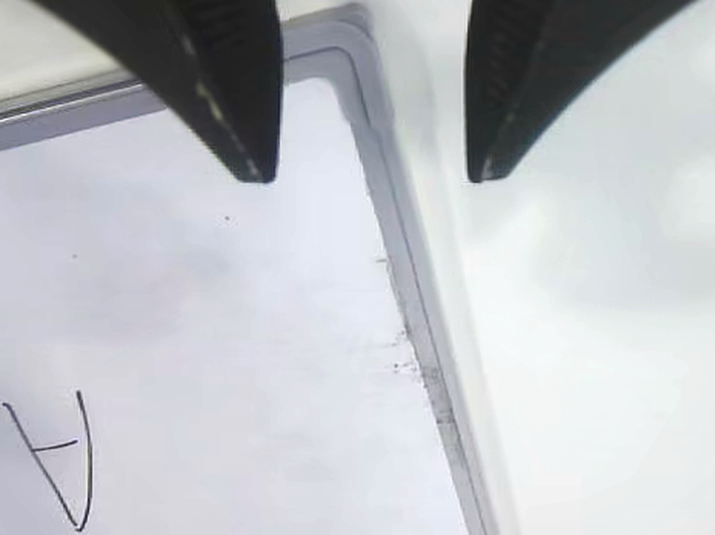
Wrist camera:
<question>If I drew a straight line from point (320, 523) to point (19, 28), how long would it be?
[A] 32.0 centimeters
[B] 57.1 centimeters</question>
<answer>[A] 32.0 centimeters</answer>
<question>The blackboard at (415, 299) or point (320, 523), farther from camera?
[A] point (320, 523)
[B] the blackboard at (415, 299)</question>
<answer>[A] point (320, 523)</answer>
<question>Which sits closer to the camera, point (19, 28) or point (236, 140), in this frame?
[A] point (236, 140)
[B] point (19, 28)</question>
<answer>[A] point (236, 140)</answer>
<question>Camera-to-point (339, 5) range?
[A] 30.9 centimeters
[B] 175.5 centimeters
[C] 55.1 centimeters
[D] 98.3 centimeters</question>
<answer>[A] 30.9 centimeters</answer>
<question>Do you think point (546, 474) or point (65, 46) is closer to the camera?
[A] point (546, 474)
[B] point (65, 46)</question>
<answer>[B] point (65, 46)</answer>
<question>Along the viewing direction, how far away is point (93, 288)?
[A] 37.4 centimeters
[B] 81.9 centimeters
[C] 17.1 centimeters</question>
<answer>[A] 37.4 centimeters</answer>
